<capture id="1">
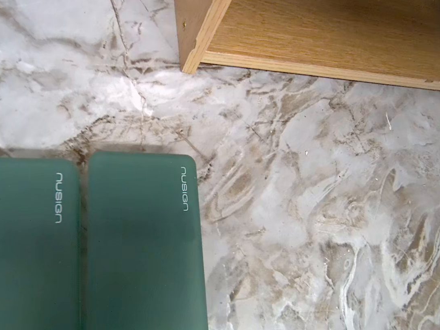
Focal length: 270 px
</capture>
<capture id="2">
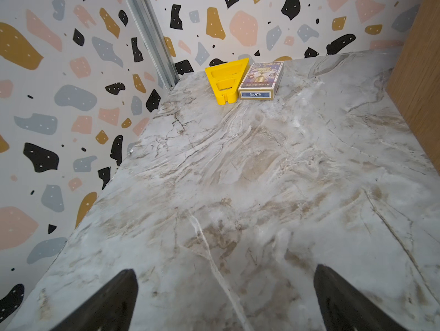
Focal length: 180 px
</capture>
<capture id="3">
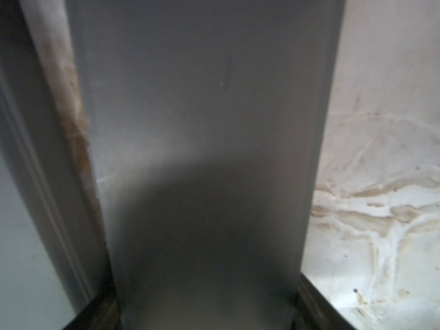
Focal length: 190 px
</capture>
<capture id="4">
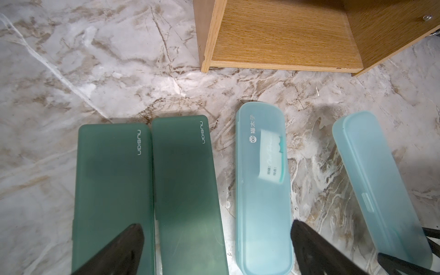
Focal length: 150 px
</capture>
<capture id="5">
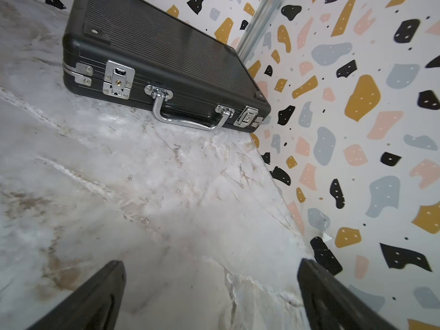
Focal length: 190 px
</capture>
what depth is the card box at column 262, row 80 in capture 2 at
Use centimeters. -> 32.1
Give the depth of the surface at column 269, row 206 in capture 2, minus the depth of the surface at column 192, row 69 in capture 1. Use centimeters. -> -3.3
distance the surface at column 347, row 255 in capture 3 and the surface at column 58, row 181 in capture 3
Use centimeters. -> 14.0
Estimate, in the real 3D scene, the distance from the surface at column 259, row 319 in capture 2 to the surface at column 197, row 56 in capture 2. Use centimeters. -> 47.3
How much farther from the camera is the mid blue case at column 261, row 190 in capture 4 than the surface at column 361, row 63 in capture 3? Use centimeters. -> 12.5
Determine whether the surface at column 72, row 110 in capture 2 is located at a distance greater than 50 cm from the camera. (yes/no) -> No
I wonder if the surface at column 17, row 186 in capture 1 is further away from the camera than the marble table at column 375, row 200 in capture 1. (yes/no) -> No
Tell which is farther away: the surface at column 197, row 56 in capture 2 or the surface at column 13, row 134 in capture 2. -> surface at column 197, row 56 in capture 2
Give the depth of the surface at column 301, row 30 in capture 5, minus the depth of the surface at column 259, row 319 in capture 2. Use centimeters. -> 22.8
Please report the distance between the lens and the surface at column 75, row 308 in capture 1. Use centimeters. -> 12.2
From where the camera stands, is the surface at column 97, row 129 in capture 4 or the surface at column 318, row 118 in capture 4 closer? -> surface at column 97, row 129 in capture 4
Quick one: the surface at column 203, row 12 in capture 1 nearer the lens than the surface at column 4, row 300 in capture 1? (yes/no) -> No
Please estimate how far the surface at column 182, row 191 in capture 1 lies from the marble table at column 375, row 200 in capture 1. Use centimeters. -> 19.0
